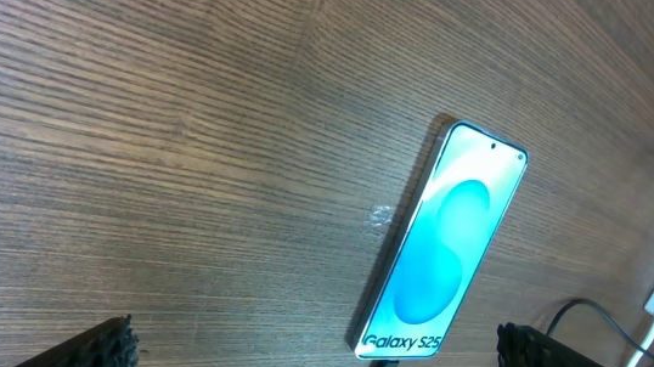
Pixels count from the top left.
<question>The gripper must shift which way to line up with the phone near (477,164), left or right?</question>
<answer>right</answer>
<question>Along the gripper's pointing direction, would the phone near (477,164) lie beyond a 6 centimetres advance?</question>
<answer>yes</answer>
